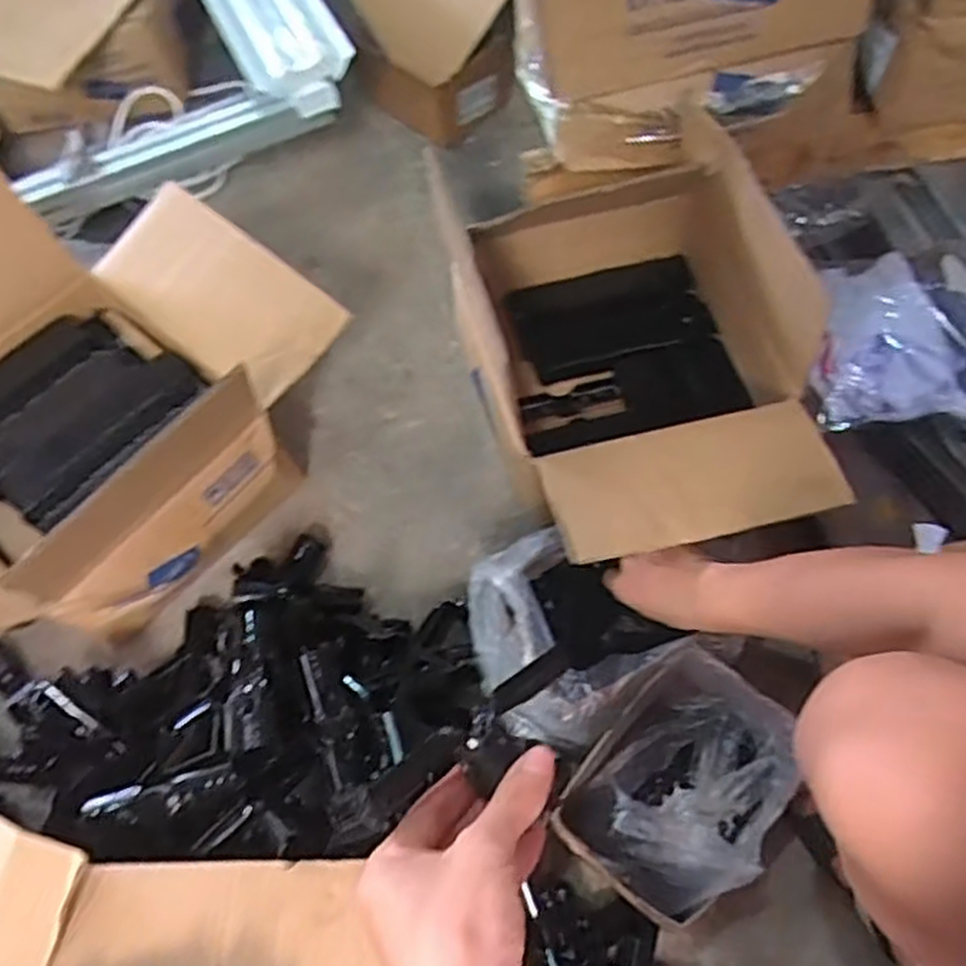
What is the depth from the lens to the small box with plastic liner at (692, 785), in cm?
74.1
